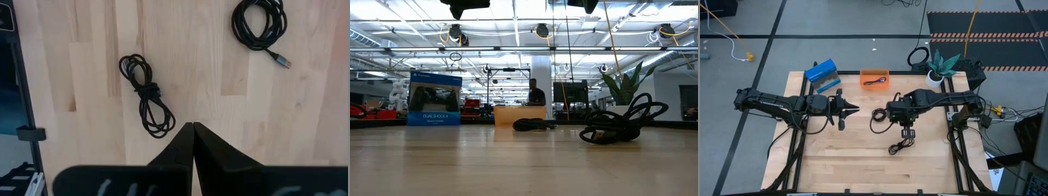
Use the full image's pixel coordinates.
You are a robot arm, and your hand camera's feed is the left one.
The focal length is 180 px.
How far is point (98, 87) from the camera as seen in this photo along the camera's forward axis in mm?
332

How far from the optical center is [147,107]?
0.328 m

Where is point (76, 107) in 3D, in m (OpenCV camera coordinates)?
(-0.195, 0.018, 0.344)

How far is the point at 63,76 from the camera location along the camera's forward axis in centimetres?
33.0

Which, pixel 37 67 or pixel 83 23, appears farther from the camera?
pixel 37 67

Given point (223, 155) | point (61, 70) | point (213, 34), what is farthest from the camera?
point (61, 70)

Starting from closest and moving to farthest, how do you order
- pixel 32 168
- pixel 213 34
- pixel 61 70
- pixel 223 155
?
pixel 223 155
pixel 213 34
pixel 61 70
pixel 32 168

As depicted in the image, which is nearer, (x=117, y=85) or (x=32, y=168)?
(x=117, y=85)

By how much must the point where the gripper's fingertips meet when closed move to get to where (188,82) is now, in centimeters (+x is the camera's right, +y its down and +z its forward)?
(1.4, -4.9, 21.4)

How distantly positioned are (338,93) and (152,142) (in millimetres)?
357

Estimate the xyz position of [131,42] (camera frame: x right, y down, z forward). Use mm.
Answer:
(-77, -99, 311)

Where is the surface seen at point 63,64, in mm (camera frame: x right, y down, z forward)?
(-207, -64, 325)

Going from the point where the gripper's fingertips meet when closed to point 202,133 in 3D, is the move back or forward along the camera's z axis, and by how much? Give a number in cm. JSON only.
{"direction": "back", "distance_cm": 2.1}

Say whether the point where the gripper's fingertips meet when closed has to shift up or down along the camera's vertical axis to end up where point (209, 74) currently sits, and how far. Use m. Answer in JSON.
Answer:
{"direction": "up", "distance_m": 0.063}

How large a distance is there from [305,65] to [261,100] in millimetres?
95

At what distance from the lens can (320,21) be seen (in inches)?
11.41

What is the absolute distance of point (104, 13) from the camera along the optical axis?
30.2 cm

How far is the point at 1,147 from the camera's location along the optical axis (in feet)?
1.397

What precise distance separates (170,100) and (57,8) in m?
0.255

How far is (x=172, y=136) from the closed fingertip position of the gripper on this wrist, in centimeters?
24.7

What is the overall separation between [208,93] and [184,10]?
0.150m

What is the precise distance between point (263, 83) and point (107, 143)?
1.061 feet

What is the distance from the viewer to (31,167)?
1.263 feet

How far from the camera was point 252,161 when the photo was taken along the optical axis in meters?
0.060

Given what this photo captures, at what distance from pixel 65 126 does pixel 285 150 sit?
44.5cm

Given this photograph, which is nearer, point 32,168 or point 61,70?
point 61,70

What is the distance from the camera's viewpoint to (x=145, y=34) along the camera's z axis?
307 mm
